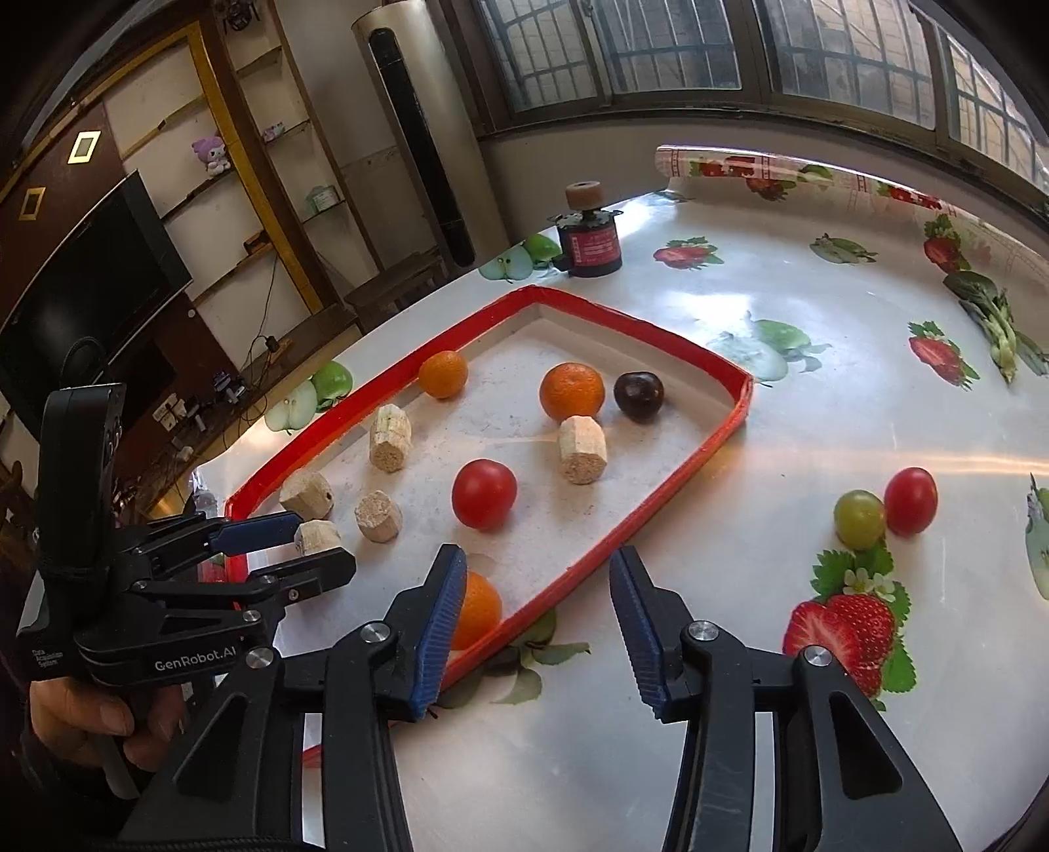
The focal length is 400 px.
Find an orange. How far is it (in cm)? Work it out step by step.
Location: (573, 388)
Edges: (540, 395), (604, 386)
Size in pixels = sqrt((604 - 540)**2 + (395 - 386)**2) = 65 px
Real size ~ 3.6 cm
Distance = focal length * real size / size in pixels = 400 * 3.6 / 65 = 22.2 cm
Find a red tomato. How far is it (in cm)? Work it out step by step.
Location: (486, 486)
Edges: (472, 527), (494, 461)
Size in pixels = sqrt((494 - 472)**2 + (527 - 461)**2) = 70 px
Real size ~ 3.3 cm
Distance = focal length * real size / size in pixels = 400 * 3.3 / 70 = 18.9 cm
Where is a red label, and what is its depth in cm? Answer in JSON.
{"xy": [595, 246], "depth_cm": 34.1}
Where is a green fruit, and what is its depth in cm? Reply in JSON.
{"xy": [857, 510], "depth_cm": 13.4}
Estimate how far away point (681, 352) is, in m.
0.22
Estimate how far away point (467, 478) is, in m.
0.19
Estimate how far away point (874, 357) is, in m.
0.21
